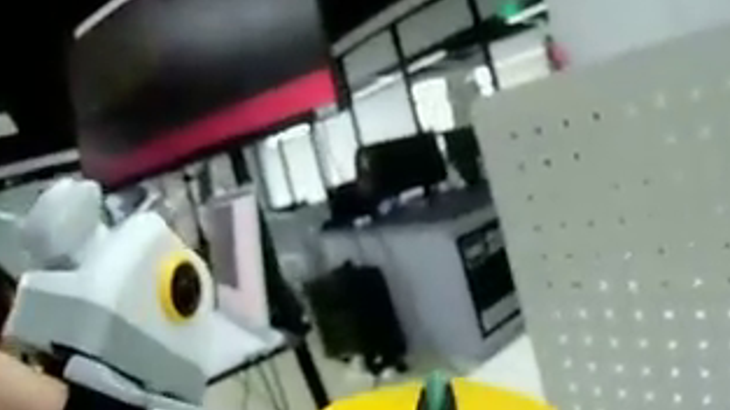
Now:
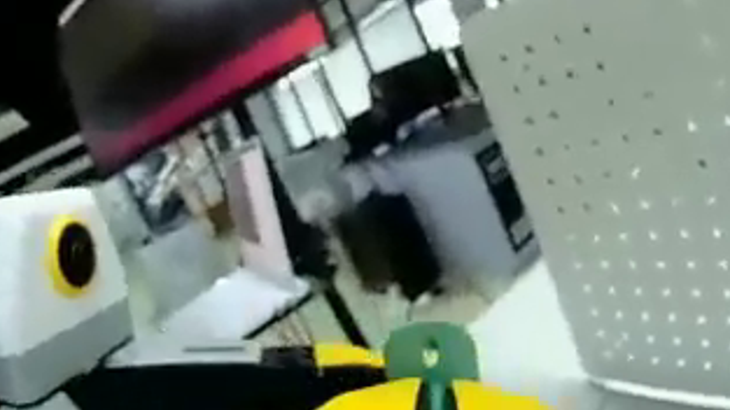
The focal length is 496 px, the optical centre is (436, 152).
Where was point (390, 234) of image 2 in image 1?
[360, 305]
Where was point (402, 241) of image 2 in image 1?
[370, 314]
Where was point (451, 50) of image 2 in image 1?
[442, 133]
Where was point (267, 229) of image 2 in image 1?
[248, 276]
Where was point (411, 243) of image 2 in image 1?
[380, 317]
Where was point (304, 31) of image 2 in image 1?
[315, 88]
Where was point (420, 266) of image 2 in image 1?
[386, 341]
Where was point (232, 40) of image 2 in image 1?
[241, 85]
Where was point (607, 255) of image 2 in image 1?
[591, 331]
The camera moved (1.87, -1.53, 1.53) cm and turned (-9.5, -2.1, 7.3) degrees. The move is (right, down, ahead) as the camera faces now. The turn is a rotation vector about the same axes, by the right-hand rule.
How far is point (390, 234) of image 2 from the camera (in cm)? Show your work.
Same point in image 1: (360, 305)
Lens distortion: small
With the camera's turn undone = (360, 305) rotated by (9.5, 2.1, -7.3) degrees = (395, 225)
Parallax in y = 225 − 234 = -9 px, too small to triangulate
Depth ≈ 260.7 cm
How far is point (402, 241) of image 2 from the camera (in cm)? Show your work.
Same point in image 1: (370, 314)
Lens distortion: small
With the camera's turn undone = (370, 314) rotated by (9.5, 2.1, -7.3) degrees = (406, 232)
Parallax in y = 232 − 241 = -9 px, too small to triangulate
Depth ≈ 262.7 cm
